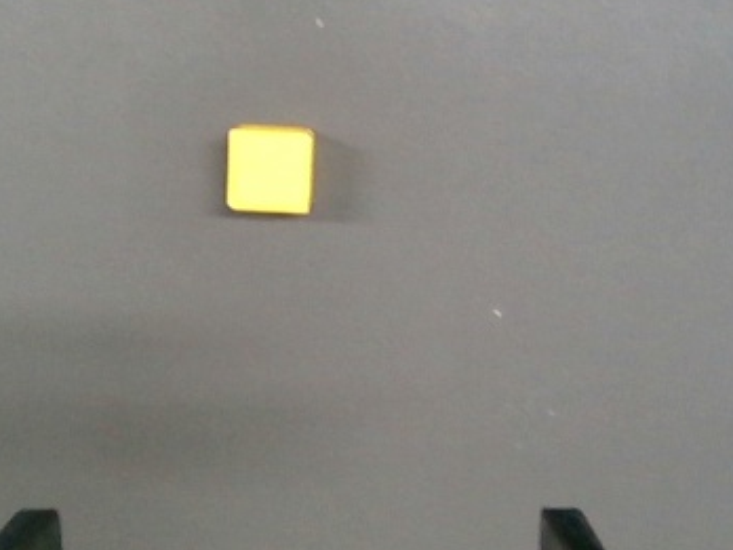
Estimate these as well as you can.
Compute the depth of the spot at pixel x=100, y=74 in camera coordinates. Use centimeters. 53.7 cm.
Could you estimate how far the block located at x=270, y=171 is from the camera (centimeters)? 51.1 cm.
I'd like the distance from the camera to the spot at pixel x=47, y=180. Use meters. 0.551 m.
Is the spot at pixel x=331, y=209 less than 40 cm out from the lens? No.
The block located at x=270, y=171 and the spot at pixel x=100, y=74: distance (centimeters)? 14.0 cm.
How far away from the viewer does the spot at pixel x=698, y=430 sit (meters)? 0.606 m.
